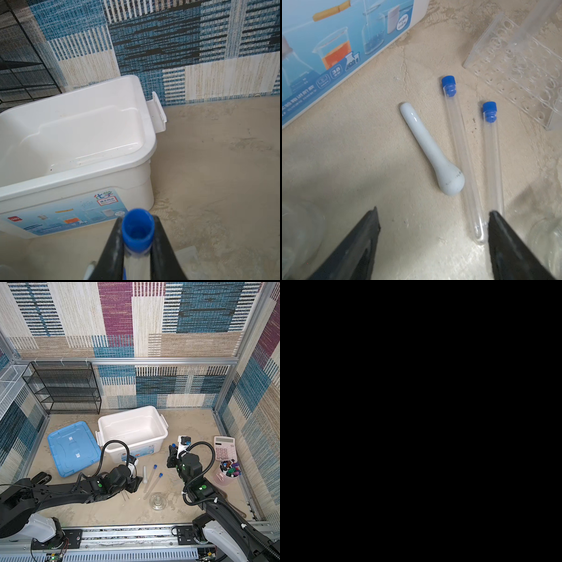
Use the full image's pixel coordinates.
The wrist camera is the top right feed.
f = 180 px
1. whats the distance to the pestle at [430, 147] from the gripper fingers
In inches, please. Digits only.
3.5
